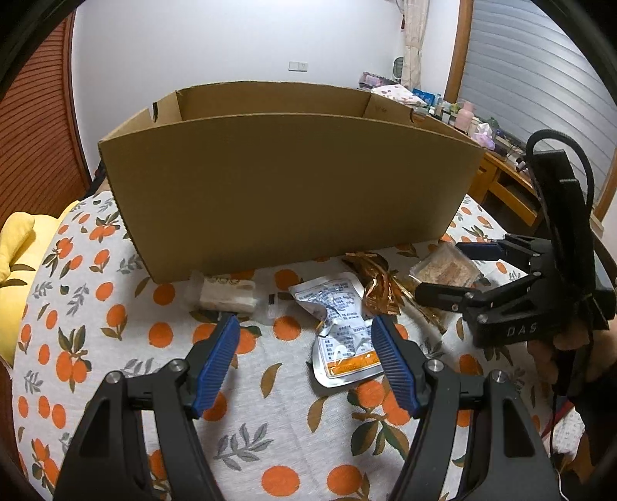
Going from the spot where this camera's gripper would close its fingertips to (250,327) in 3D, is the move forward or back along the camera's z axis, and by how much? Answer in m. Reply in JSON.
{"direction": "forward", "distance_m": 0.023}

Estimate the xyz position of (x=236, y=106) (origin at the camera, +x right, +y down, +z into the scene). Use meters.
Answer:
(-0.098, -0.208, 0.272)

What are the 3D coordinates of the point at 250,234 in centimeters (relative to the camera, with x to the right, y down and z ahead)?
(-3.9, -1.5, 15.9)

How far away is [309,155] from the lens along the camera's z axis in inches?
4.98

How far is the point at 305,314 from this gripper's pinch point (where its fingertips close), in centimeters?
3.6

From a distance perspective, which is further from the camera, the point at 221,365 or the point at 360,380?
the point at 360,380

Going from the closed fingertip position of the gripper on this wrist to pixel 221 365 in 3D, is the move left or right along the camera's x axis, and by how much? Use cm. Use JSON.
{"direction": "left", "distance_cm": 3.6}

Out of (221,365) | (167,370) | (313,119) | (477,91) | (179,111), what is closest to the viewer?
(167,370)

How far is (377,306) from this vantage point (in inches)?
6.31

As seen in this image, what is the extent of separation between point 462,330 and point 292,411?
153 mm

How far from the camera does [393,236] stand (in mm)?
214

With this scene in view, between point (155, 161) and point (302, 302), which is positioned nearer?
point (155, 161)

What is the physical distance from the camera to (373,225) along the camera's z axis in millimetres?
192

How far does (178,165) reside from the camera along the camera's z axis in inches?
4.13

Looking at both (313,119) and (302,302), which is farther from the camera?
(302,302)

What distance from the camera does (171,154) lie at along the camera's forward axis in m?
0.099

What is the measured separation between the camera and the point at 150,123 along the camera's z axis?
0.484ft

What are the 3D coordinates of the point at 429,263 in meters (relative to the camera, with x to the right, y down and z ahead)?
(0.108, 0.007, 0.190)

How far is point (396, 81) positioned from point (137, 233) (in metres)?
2.503

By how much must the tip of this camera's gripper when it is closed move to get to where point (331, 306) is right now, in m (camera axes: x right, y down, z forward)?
(0.016, -0.002, 0.021)

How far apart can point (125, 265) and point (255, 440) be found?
0.183 meters

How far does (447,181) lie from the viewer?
17.8 cm

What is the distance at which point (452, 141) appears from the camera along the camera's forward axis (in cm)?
14.4

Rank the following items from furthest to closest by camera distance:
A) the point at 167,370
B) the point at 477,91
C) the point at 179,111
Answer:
the point at 477,91
the point at 179,111
the point at 167,370

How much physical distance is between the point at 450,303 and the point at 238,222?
0.150 metres

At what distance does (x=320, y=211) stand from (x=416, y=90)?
2.091m

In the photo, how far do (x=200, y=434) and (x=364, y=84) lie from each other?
7.797ft
